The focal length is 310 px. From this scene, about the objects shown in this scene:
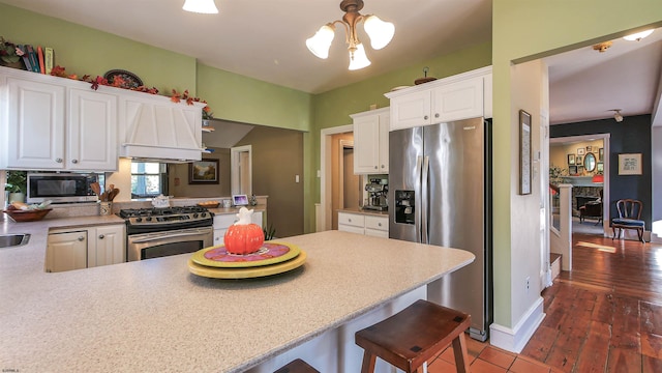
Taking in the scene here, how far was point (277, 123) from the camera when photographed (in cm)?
443

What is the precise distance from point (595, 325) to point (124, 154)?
4489 millimetres

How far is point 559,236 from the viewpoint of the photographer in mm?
4223

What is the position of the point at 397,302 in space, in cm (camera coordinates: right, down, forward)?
(33, 57, 150)

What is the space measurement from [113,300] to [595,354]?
115 inches

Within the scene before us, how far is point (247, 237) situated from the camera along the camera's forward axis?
113 cm

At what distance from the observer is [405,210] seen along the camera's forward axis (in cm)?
283

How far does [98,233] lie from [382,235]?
2.58 m

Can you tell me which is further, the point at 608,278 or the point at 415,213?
the point at 608,278

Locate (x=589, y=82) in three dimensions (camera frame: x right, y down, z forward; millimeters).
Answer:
(3519, -1418, 4164)

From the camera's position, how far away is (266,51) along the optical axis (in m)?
3.28

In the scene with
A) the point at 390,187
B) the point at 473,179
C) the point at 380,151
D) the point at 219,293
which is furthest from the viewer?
the point at 380,151

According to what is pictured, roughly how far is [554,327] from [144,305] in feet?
10.1

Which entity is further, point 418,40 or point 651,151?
point 651,151

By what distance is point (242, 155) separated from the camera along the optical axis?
6.65m

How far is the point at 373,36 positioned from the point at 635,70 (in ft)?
14.0

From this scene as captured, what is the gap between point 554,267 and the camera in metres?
3.86

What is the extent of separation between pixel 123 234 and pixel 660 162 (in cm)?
892

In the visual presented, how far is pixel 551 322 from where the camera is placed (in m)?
2.65

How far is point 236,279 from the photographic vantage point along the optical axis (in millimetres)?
1033

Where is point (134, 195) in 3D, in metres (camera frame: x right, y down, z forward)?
(-2.24, 0.10, 3.49)

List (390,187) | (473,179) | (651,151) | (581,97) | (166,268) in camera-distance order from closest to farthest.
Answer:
1. (166,268)
2. (473,179)
3. (390,187)
4. (581,97)
5. (651,151)

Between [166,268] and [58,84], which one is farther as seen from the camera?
[58,84]
